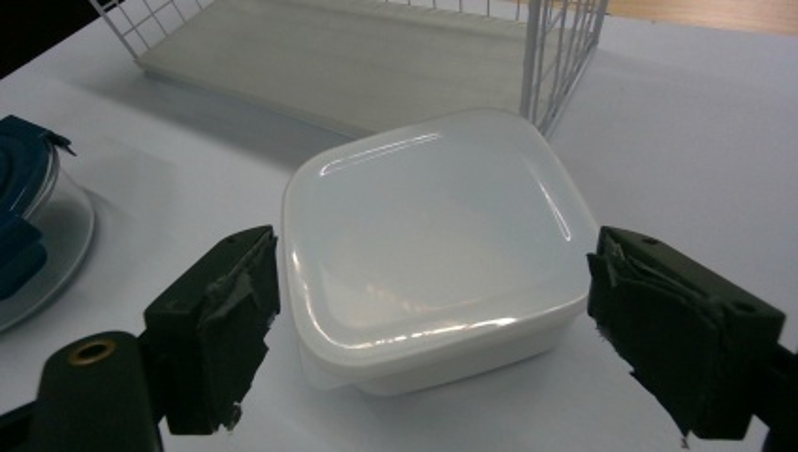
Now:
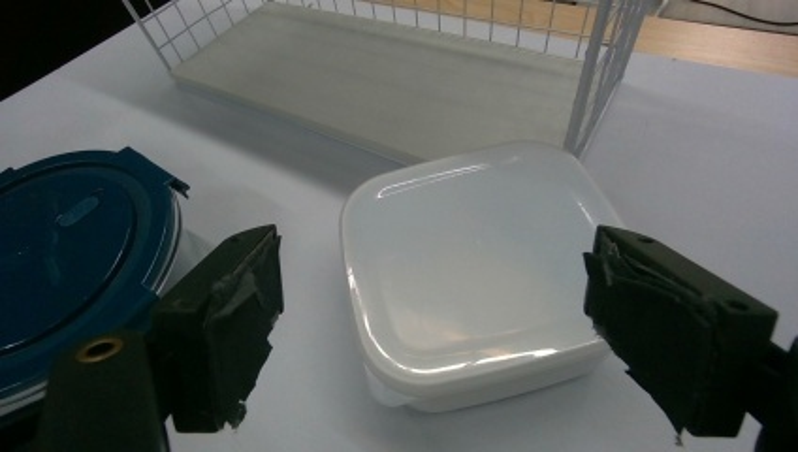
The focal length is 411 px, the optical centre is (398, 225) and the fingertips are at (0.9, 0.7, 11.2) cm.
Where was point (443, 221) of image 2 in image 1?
[391, 194]
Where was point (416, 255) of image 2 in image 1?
[361, 230]
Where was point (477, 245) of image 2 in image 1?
[427, 217]
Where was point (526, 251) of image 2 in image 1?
[479, 221]
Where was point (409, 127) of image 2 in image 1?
[372, 103]
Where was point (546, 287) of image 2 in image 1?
[502, 256]
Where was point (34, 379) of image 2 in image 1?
out of view
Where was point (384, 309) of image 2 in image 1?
[321, 287]
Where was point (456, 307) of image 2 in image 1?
[403, 281]
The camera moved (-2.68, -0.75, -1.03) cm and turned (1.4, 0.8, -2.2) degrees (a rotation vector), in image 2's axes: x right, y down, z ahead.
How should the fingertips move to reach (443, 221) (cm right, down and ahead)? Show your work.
In image 1: (391, 194)
Lens distortion: small
With the camera's turn undone = (391, 194) rotated by (-1.4, -0.8, 2.2) degrees = (386, 204)
Parallax in x = 386 - 443 = -57 px
Pixels from centre = 386 - 398 = -12 px
Depth = (focal length * move right - pixels from centre * move ahead) / parallax = (411 * (-2.68) - (-12) * (-1.03)) / (-57) = (-1101.48 - 12.36) / (-57) = -1113.84 / (-57) = 19.5 cm
Right of the camera = (x - centre x) * depth / focal length = (443 - 398) * 19.5 / 411 = 2.1 cm
Down from the camera = (y - centre y) * depth / focal length = (221 - 225) * 19.5 / 411 = -0.2 cm
From the fingertips = (right, down, depth) - fingertips = (2.1, -0.2, 19.5) - (0.9, 0.7, 11.2) = (1.2, -0.9, 8.3) cm
Between the fingers? no
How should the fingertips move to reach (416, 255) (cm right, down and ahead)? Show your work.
In image 1: (361, 230)
Lens distortion: small
With the camera's turn undone = (361, 230) rotated by (-1.4, -0.8, 2.2) degrees = (355, 239)
Parallax in x = 355 - 416 = -61 px
Pixels from centre = 355 - 398 = -43 px
Depth = (focal length * move right - pixels from centre * move ahead) / parallax = (411 * (-2.68) - (-43) * (-1.03)) / (-61) = (-1101.48 - 44.29) / (-61) = -1145.77 / (-61) = 18.8 cm
Right of the camera = (x - centre x) * depth / focal length = (416 - 398) * 18.8 / 411 = 0.8 cm
Down from the camera = (y - centre y) * depth / focal length = (255 - 225) * 18.8 / 411 = 1.4 cm
From the fingertips = (right, down, depth) - fingertips = (0.8, 1.4, 18.8) - (0.9, 0.7, 11.2) = (-0.1, 0.7, 7.6) cm
Between the fingers? no
